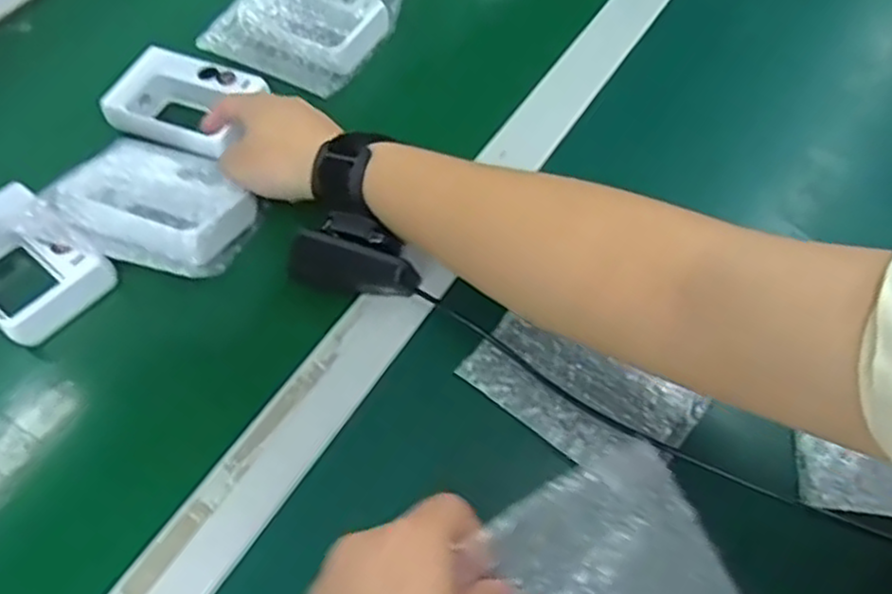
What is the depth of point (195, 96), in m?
0.50
